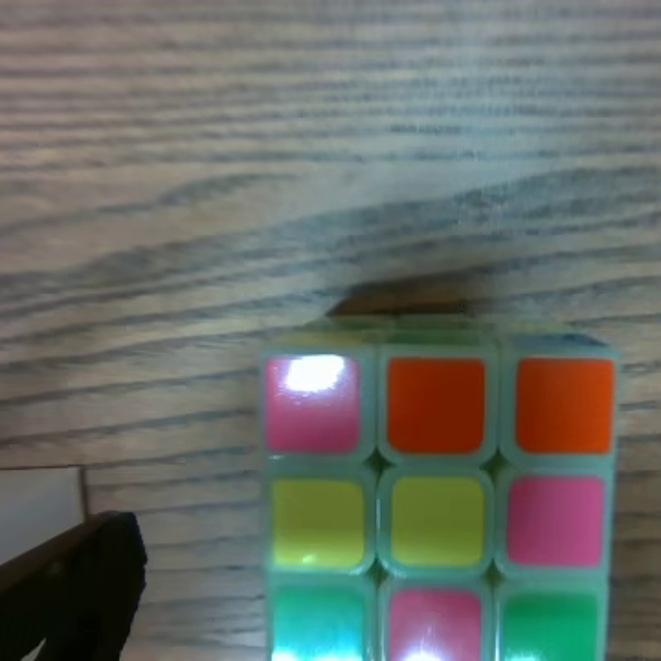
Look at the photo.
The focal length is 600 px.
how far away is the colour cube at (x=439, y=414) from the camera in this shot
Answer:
0.090 m
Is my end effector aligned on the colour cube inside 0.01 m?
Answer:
No
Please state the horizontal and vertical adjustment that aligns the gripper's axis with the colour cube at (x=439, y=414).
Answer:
Right: 0.004 m, up: 0.022 m
